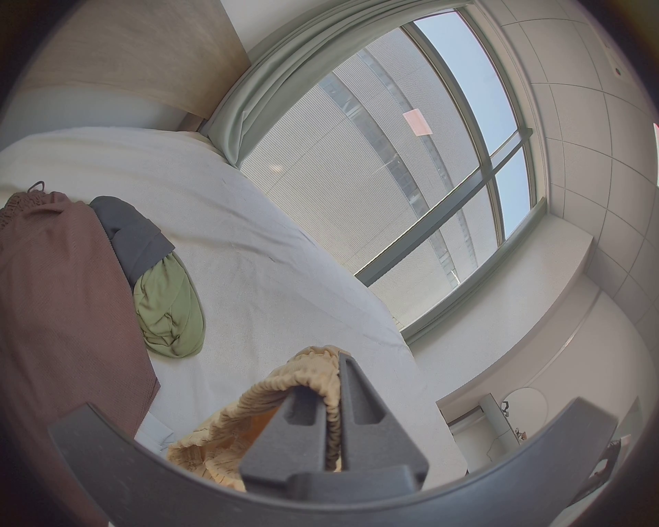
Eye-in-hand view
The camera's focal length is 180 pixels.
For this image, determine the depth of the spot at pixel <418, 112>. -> It's 3.2 feet away.
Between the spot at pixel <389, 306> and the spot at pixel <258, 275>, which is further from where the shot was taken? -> the spot at pixel <389, 306>
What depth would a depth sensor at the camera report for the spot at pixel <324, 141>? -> Its depth is about 3.3 feet.
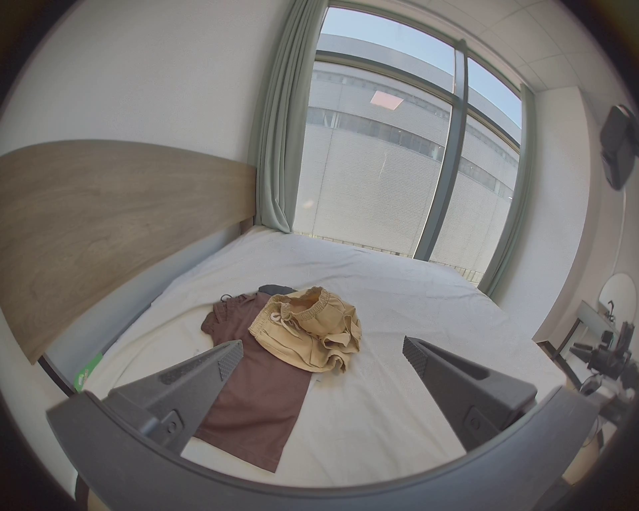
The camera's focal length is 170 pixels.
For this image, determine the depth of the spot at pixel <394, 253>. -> It's 5.4 feet away.
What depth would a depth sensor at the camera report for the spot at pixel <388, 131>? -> Its depth is about 4.1 feet.
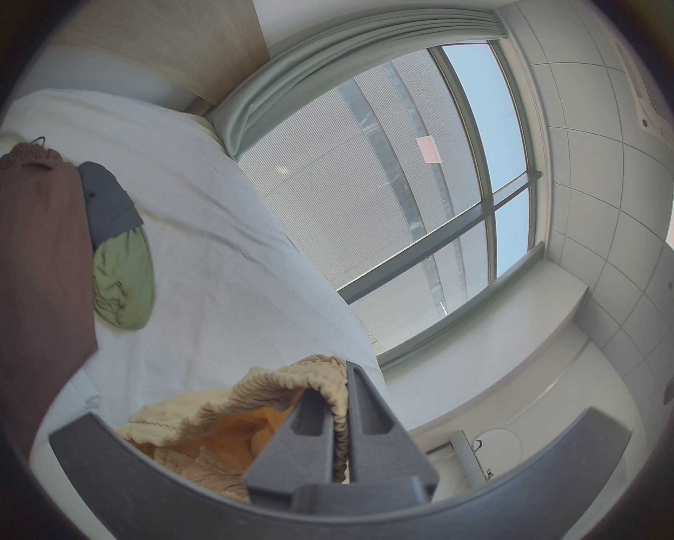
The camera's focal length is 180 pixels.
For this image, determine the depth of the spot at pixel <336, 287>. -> It's 5.3 feet away.
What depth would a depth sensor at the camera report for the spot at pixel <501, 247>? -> Its depth is about 5.6 feet.
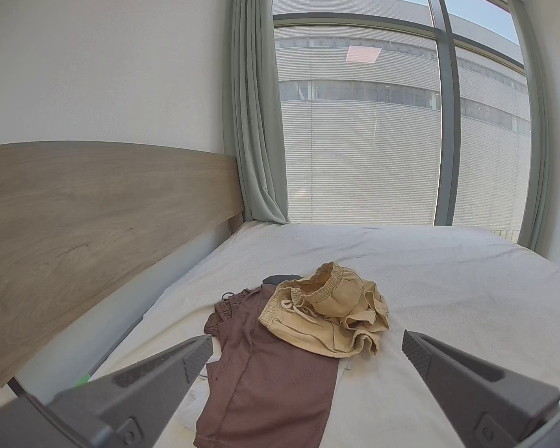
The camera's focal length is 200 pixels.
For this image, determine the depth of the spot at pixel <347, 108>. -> It's 4.5 feet away.
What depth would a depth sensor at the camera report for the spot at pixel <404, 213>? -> Its depth is about 4.8 feet.
